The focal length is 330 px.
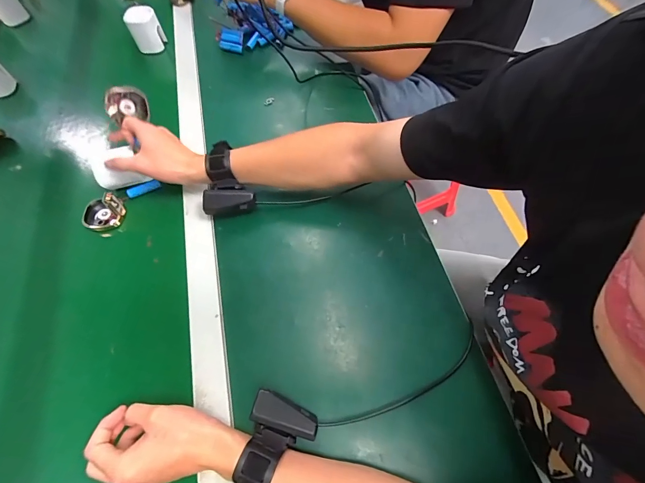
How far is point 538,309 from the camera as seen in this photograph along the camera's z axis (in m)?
0.248

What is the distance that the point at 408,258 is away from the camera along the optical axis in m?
0.448

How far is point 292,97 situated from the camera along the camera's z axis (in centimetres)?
61.0

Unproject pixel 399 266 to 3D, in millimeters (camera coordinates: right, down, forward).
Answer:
(104, 33, 443)

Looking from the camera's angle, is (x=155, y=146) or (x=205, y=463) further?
(x=155, y=146)

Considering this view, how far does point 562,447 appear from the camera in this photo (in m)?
0.261

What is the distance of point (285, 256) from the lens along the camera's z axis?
1.499ft

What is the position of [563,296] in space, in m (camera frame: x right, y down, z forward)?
(0.168, 0.038, 0.228)

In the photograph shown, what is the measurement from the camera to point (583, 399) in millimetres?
213

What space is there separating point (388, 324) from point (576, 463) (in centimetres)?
20.5

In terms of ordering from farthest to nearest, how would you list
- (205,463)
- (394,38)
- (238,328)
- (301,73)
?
(301,73), (394,38), (238,328), (205,463)

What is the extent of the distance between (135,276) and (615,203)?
0.524 m

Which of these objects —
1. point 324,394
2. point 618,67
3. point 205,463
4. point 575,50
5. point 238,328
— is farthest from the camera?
point 238,328

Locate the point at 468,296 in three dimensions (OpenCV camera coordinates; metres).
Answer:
(0.271, 0.102, 0.606)

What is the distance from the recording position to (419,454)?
0.341m

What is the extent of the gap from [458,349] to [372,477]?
0.540 ft

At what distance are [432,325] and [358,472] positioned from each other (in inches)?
6.96

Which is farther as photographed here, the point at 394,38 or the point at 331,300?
the point at 394,38

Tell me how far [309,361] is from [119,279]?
30.0cm

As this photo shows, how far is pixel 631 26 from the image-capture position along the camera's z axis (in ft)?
0.590

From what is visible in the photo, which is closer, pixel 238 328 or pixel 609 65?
pixel 609 65

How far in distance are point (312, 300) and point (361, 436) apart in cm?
16.1

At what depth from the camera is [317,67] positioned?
2.060ft
